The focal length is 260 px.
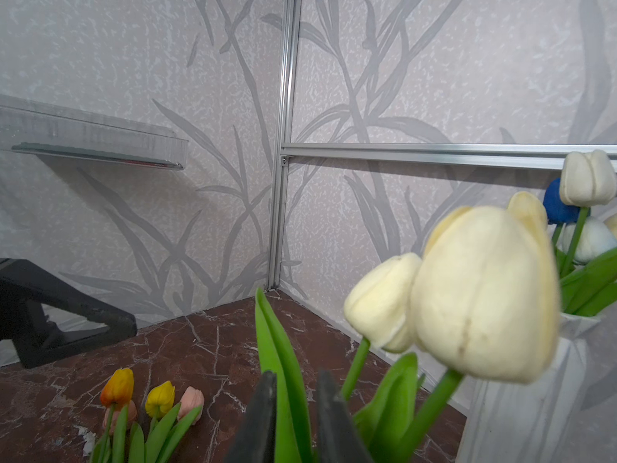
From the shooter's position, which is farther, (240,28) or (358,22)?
(240,28)

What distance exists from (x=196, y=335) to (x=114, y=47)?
1.813 feet

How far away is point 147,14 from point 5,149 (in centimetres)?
34.5

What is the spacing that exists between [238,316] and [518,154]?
1.952 feet

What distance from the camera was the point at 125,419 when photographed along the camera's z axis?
0.329m

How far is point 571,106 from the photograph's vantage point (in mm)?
366

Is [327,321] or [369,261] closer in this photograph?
[369,261]

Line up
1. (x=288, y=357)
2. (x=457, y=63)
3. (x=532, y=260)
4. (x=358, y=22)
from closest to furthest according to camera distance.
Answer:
(x=532, y=260)
(x=288, y=357)
(x=457, y=63)
(x=358, y=22)

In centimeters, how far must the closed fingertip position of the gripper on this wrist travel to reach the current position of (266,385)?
1.5

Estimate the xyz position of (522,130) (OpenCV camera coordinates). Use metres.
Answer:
(0.311, -0.138, 0.401)

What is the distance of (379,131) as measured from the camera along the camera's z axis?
56.4 cm

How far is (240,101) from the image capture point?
667 mm

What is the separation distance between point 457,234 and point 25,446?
1.690ft

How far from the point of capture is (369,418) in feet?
0.353

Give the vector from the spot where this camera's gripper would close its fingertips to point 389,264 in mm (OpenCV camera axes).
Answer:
(43, -37, 27)

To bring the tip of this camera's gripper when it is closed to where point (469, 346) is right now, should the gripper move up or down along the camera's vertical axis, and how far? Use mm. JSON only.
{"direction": "up", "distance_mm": 24}

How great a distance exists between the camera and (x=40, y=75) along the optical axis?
16.45 inches

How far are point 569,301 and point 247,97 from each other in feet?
2.300

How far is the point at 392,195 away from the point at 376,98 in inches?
7.76

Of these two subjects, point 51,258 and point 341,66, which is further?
point 341,66

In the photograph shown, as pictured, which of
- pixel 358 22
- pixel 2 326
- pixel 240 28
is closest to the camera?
pixel 2 326

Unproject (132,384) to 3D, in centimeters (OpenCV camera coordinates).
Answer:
(-26.3, 21.4, 37.1)

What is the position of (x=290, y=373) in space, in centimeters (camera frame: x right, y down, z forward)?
(-0.9, 5.9, 11.5)

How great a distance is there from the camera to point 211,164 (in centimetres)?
65.1

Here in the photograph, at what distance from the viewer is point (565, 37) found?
0.365 metres

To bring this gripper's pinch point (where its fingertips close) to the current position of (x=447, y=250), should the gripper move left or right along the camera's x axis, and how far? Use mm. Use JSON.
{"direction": "right", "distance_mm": 45}

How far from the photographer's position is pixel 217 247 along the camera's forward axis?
0.711m
